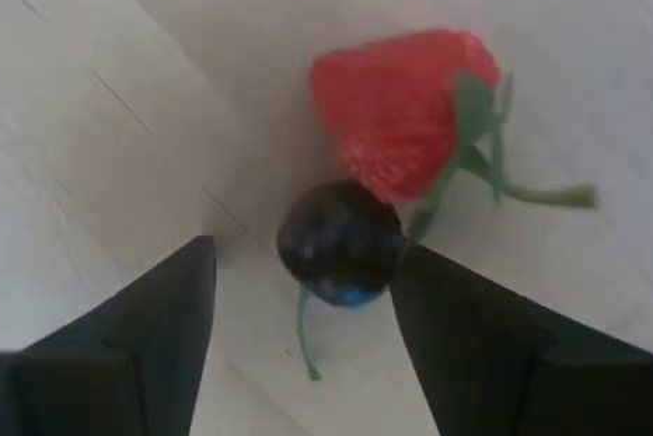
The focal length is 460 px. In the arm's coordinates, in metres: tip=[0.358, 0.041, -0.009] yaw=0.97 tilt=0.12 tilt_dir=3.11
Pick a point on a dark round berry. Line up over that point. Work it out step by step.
Dark round berry: pixel (341, 244)
Where the gripper would land: (310, 261)
Offset right in the picture: about 0.005 m
Offset up in the picture: about 0.013 m
Picture right, in the arm's axes = (cos(yaw), sin(yaw)) = (cos(0.97), sin(0.97)) = (0.565, 0.825)
Picture up, in the arm's axes = (-sin(yaw), cos(yaw)) = (-0.825, 0.565)
Move = offset right * picture right + offset up * picture up = 0.005 * (0.565, 0.825) + 0.013 * (-0.825, 0.565) = (-0.008, 0.011) m
New position = tip + move = (0.358, 0.041) + (-0.008, 0.011) = (0.350, 0.052) m
Distance to move = sqrt((-0.008)^2 + 0.011^2) = 0.014 m
Already lined up (within 0.02 m)? 0.014 < 0.02, so yes
